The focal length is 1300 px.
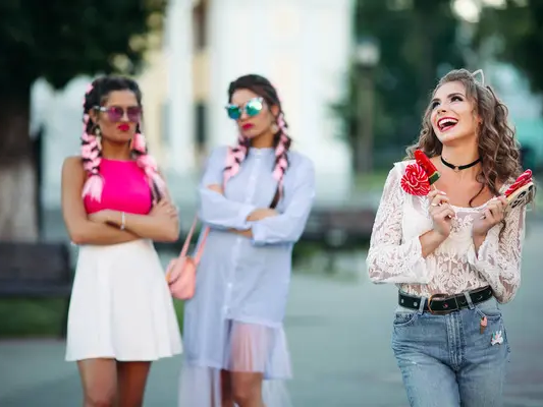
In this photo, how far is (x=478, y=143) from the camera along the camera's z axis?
4.97m

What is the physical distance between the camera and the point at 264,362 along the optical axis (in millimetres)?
6555

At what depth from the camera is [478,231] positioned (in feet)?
15.7

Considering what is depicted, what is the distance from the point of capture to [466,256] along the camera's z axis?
15.8 feet

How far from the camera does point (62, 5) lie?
48.2 ft

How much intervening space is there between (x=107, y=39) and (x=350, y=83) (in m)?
27.4

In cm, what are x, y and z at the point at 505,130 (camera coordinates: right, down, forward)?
(90, -28, 499)

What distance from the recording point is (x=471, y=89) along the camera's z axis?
16.2 ft

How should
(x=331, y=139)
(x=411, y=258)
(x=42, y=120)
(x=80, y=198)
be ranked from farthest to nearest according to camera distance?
(x=331, y=139) → (x=42, y=120) → (x=80, y=198) → (x=411, y=258)

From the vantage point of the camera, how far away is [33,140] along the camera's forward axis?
1770cm

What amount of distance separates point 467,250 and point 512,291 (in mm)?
249

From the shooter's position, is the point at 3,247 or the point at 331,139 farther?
the point at 331,139

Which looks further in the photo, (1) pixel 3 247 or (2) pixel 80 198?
(1) pixel 3 247

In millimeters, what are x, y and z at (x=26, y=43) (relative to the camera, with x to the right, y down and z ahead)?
(-2723, -1787, 14461)

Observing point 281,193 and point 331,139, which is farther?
point 331,139

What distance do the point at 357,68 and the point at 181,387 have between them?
37.1 metres

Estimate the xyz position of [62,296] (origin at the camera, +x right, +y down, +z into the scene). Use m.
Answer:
(-1.89, 0.85, 11.78)

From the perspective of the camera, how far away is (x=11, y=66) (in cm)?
1513

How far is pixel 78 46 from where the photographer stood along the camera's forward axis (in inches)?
602

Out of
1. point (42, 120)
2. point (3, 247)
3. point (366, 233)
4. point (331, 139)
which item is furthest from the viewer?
point (331, 139)

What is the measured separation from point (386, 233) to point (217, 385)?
205 cm

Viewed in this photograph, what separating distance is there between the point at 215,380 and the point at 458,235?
222 cm

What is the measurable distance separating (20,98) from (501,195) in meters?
12.5
